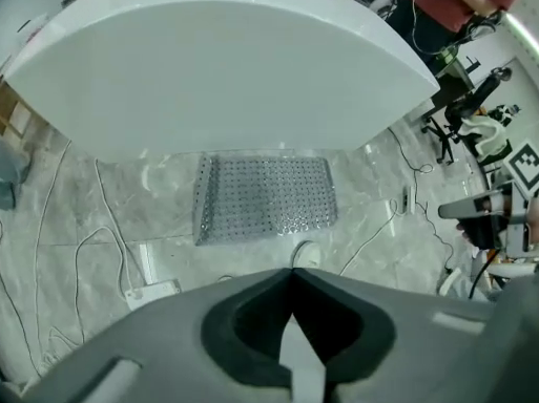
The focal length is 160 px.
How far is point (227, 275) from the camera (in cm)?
54.1
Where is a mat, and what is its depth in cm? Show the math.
Position in the image: (265, 194)
Endpoints: (260, 155), (266, 237)
Size in the image = sqrt((266 - 260)**2 + (237 - 155)**2) = 82 px
Actual size ~ 36.2 cm
Depth = focal length * actual size / size in the image = 160 * 36.2 / 82 = 70.6 cm
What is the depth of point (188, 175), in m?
0.583
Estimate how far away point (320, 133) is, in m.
0.685
